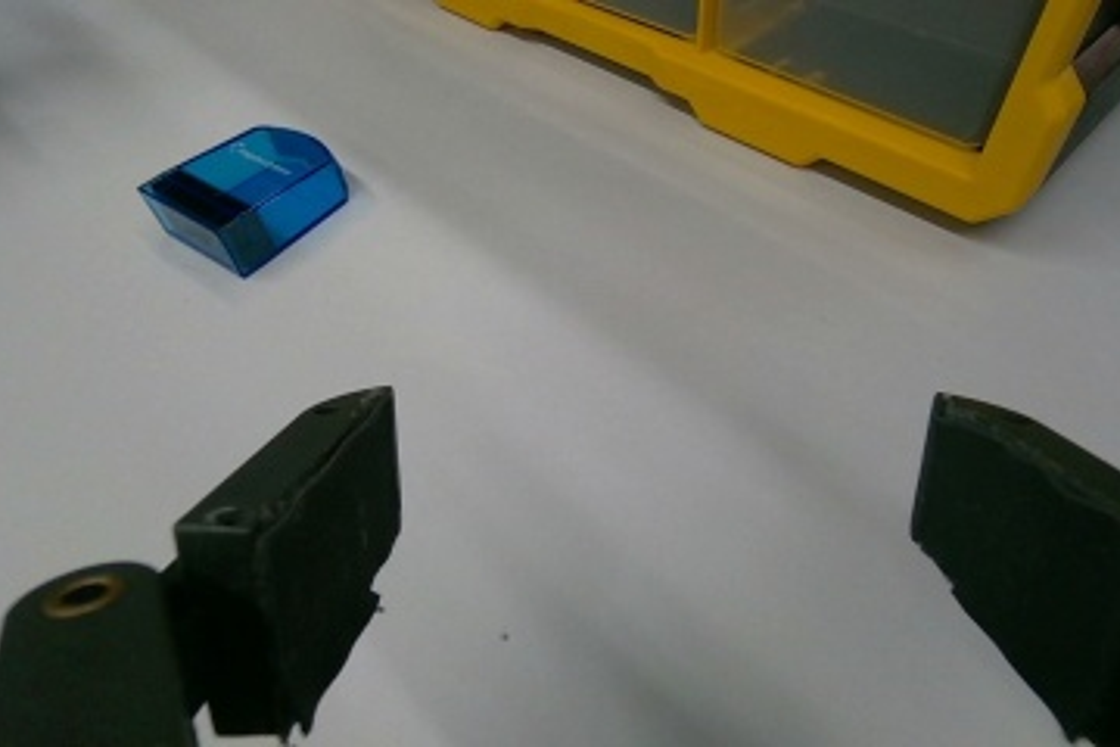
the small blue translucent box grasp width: 62 millimeters
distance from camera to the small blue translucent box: 244 millimeters
